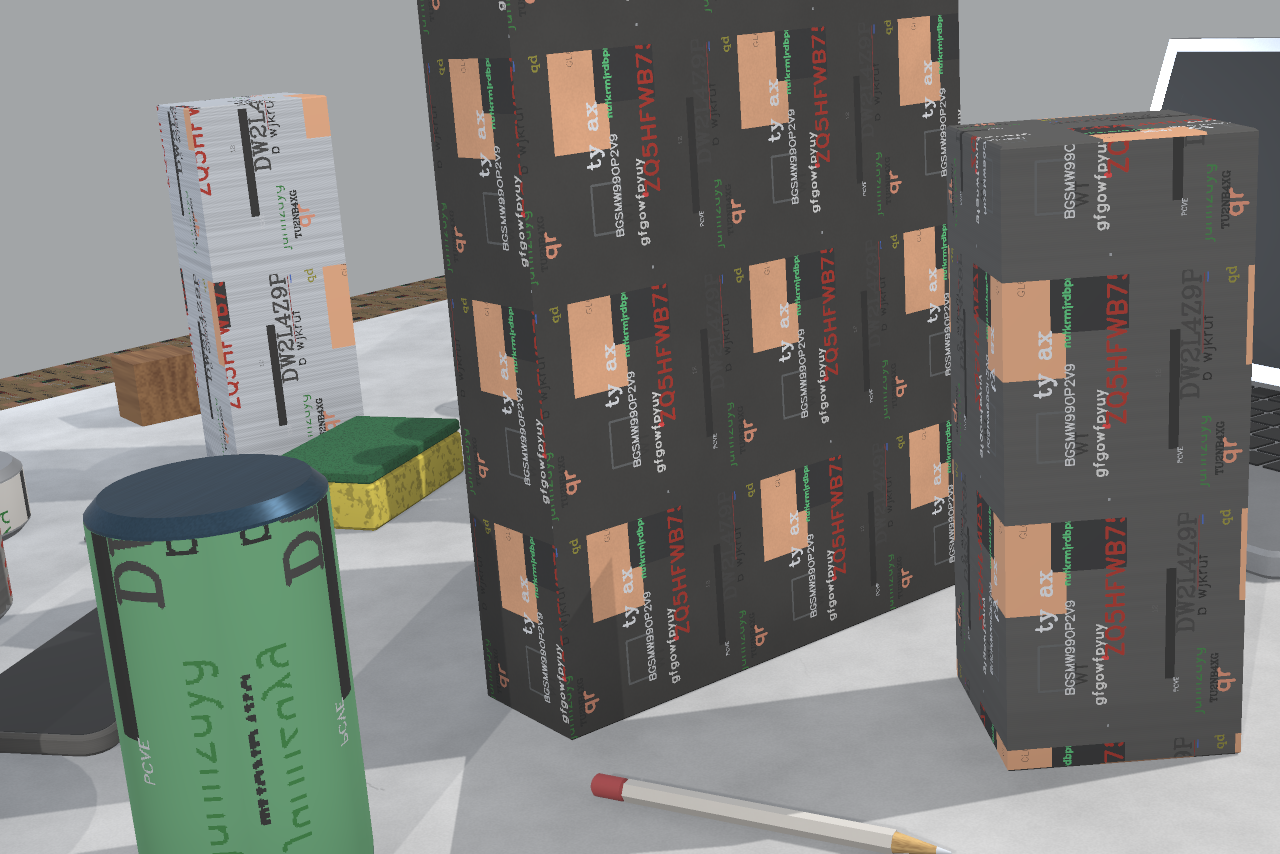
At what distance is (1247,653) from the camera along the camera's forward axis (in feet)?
1.918

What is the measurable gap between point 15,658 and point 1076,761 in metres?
0.419

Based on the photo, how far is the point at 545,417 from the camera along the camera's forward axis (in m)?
0.525

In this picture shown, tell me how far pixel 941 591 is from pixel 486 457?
21.2 centimetres

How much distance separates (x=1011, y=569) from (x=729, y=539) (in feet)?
0.397

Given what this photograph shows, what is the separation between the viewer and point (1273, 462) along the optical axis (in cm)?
75.3

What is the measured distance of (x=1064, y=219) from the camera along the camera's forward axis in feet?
1.531

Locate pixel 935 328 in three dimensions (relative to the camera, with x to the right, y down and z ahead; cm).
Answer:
(11.5, -3.8, 63.4)

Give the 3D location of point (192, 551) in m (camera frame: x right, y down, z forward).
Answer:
(-0.115, 0.032, 0.419)

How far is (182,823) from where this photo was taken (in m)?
0.441

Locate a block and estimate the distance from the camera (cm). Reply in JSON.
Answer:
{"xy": [156, 385], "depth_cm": 102.6}

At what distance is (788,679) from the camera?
59.1 centimetres

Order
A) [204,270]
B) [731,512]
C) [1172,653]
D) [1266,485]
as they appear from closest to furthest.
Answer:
[1172,653]
[731,512]
[1266,485]
[204,270]

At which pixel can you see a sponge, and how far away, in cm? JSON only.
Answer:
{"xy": [383, 465], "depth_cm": 79.3}

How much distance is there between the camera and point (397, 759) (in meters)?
0.550

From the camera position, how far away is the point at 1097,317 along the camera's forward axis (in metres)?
0.474

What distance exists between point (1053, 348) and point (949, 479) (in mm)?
183

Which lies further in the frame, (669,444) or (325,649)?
(669,444)

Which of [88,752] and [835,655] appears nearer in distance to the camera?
[88,752]
